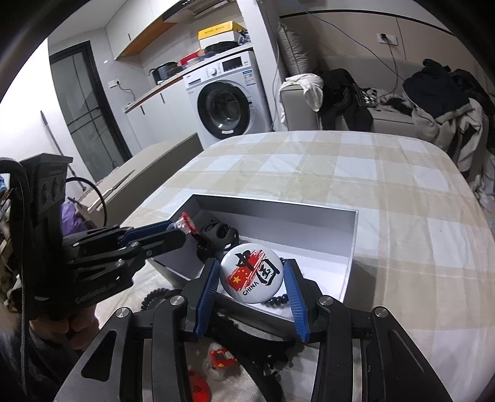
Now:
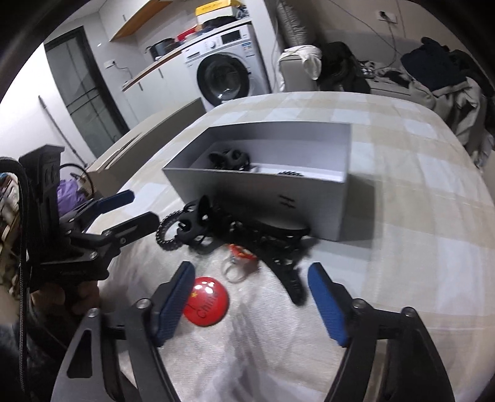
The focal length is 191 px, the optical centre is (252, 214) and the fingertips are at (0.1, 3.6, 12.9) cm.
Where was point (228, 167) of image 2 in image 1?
[212, 247]
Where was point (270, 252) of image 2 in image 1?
[251, 358]
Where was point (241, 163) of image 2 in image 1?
[228, 242]
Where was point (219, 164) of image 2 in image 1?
[203, 243]
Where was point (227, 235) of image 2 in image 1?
[209, 333]
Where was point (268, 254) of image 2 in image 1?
[249, 360]
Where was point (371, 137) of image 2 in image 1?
[378, 199]
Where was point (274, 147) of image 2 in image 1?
[268, 225]
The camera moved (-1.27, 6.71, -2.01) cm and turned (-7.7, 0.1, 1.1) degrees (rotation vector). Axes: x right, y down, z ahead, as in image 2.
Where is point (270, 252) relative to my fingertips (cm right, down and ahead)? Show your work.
Match in image 1: (251, 358)
Lens distortion: too large to triangulate
Estimated depth: about 15.0 cm
Right of the camera = (x - centre x) * depth / focal length = (270 - 252) * 15.0 / 191 = 1.4 cm
Down from the camera = (y - centre y) * depth / focal length = (252 - 214) * 15.0 / 191 = 3.0 cm
From the fingertips = (right, down, depth) - fingertips = (1.4, 3.0, 15.0) - (0.1, 3.6, 12.9) = (1.3, -0.6, 2.1) cm
Between the fingers? no
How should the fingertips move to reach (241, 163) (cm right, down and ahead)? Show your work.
Match in image 1: (228, 242)
Lens distortion: small
With the camera's turn undone = (228, 242) rotated by (7.7, -0.1, -1.1) degrees = (228, 217)
Parallax in y = 217 - 163 = 54 px
Pixels from centre = 217 - 214 = 3 px
Depth = (focal length * move down - pixels from centre * move ahead) / parallax = (191 * 6.71 - 3 * (-2.01)) / 54 = (1281.61 - (-6.03)) / 54 = 1287.64 / 54 = 23.8 cm
Right of the camera = (x - centre x) * depth / focal length = (241 - 252) * 23.8 / 191 = -1.4 cm
Down from the camera = (y - centre y) * depth / focal length = (163 - 214) * 23.8 / 191 = -6.4 cm
From the fingertips = (right, down, depth) - fingertips = (-1.4, -6.4, 23.8) - (0.1, 3.6, 12.9) = (-1.5, -10.0, 10.9) cm
Between the fingers? no
